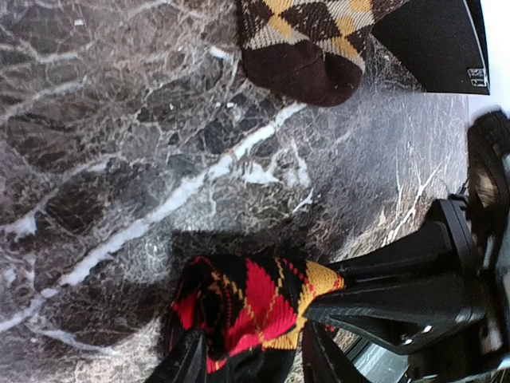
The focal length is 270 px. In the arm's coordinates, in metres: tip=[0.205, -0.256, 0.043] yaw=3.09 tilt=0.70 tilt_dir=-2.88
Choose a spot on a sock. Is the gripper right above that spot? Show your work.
Sock: pixel (304, 47)
Where the gripper would land: (252, 335)
Gap right in the picture ≈ 0.045 m
Gap up in the picture ≈ 0.111 m
Picture right, in the arm's axes = (cos(yaw), sin(yaw)) = (cos(3.09), sin(3.09)) = (-0.999, 0.052)
Picture up, in the arm's axes = (-sin(yaw), cos(yaw)) = (-0.052, -0.999)
Move = gap right × picture right + gap up × picture up = 0.045 × (-0.999, 0.052) + 0.111 × (-0.052, -0.999) = (-0.051, -0.109) m
Goal = tip + move = (0.205, -0.256) + (-0.051, -0.109) = (0.154, -0.365) m
Distance to move = √((-0.051)² + (-0.109)²) = 0.120 m
Lined up (within 0.02 m)? 0.120 ≥ 0.02, so no
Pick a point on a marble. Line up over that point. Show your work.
Marble: pixel (147, 159)
Where the gripper would land: (252, 335)
Gap right in the picture ≈ -0.020 m
Gap up in the picture ≈ 0.065 m
Picture right, in the arm's axes = (cos(yaw), sin(yaw)) = (cos(3.09), sin(3.09)) = (-0.999, 0.052)
Picture up, in the arm's axes = (-sin(yaw), cos(yaw)) = (-0.052, -0.999)
Move = gap right × picture right + gap up × picture up = -0.020 × (-0.999, 0.052) + 0.065 × (-0.052, -0.999) = (0.017, -0.066) m
Goal = tip + move = (0.205, -0.256) + (0.017, -0.066) = (0.222, -0.322) m
Distance to move = √(0.017² + (-0.066)²) = 0.068 m
Lined up before moving (within 0.02 m)? 0.068 ≥ 0.02, so no
